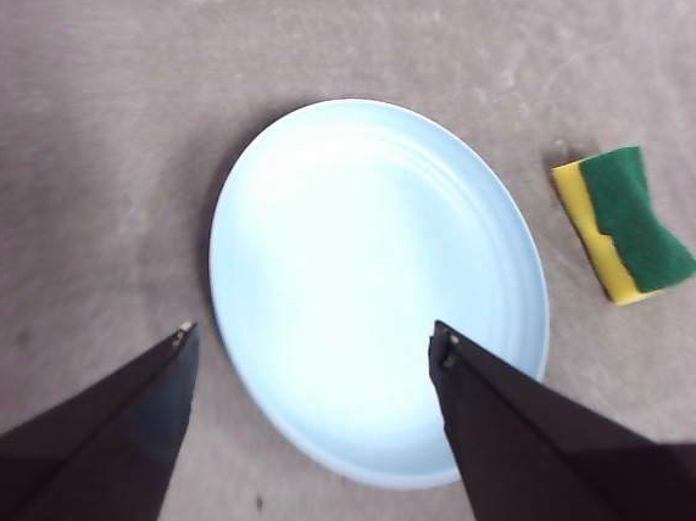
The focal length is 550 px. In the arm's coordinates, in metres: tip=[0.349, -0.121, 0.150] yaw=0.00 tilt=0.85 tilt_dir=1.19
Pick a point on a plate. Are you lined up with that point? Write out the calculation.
Plate: at (378, 287)
Going straight down, the gripper lands at: (193, 405)
Error right in the image ~ 0.098 m
Error up in the image ~ 0.067 m
Image right, in the arm's axes = (cos(yaw), sin(yaw)) = (cos(0.00), sin(0.00)) = (1.000, 0.000)
Image up, in the arm's axes = (-sin(yaw), cos(yaw)) = (0.000, 1.000)
Move = error right * image right + error up * image up = 0.098 * (1.000, 0.000) + 0.067 * (0.000, 1.000) = (0.098, 0.067) m
Goal = tip + move = (0.349, -0.121) + (0.098, 0.067) = (0.447, -0.054) m
Length of the move = sqrt(0.098**2 + 0.067**2) = 0.119 m
Lined up (within 0.02 m)? 0.119 >= 0.02, so no
